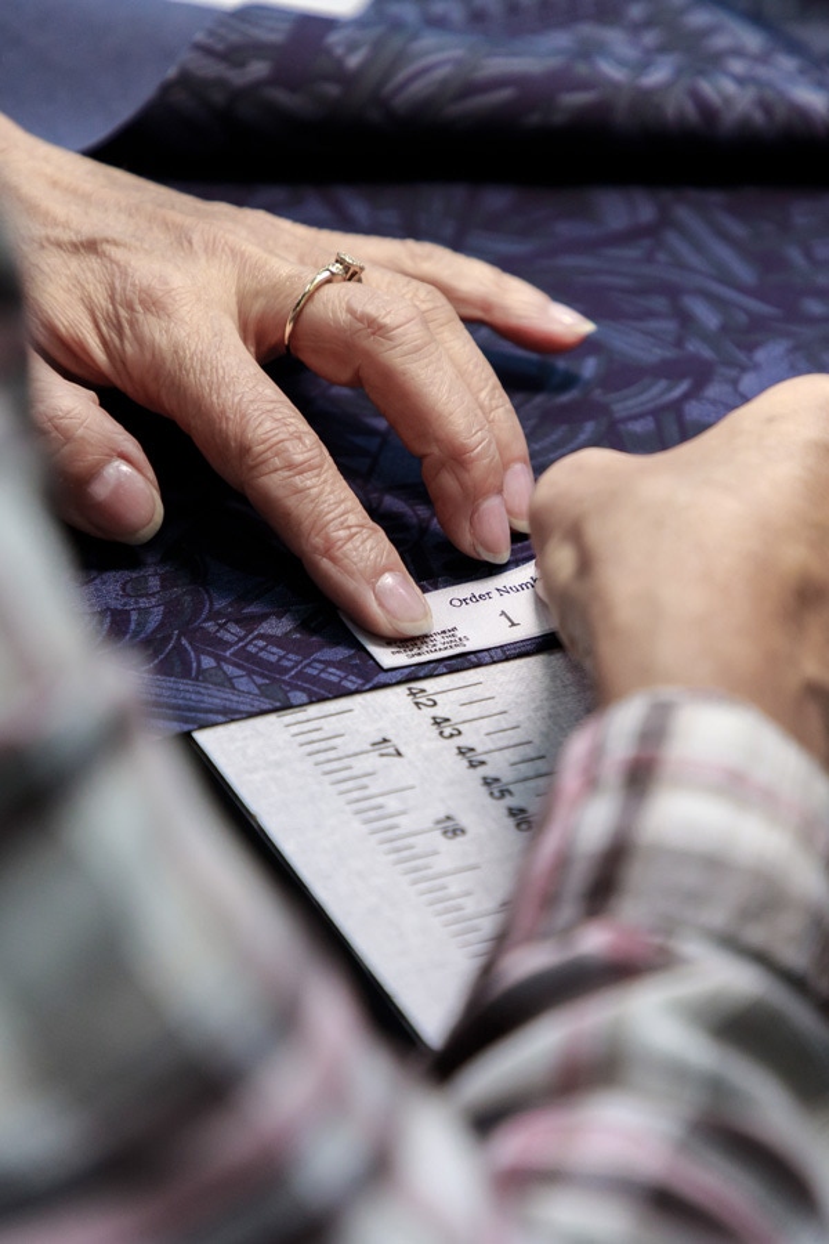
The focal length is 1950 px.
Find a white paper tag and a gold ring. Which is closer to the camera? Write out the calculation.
White paper tag: pixel (470, 619), depth ≈ 37.9 cm
Gold ring: pixel (319, 279), depth ≈ 42.5 cm
Compare the depths: 37.9 < 42.5
Closer: white paper tag
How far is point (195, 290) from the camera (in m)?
0.413
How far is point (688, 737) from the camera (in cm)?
26.1
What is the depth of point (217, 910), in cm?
21.5
